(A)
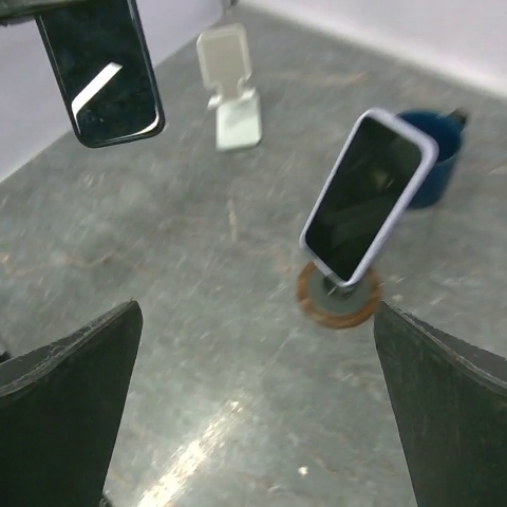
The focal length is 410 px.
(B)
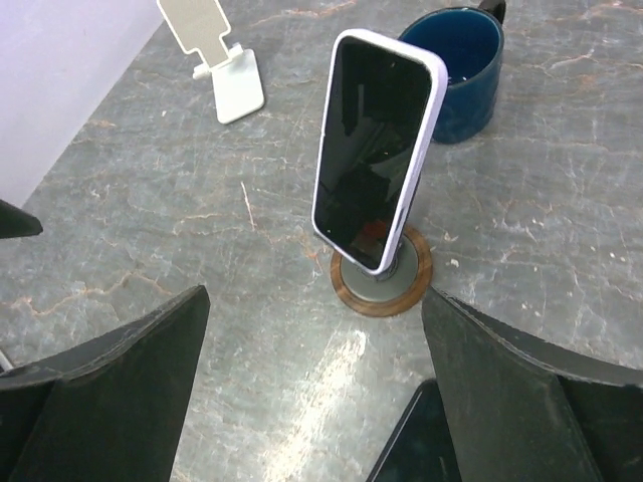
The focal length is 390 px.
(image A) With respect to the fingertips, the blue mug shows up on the right side of the frame.
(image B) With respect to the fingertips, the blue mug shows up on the right side of the frame.
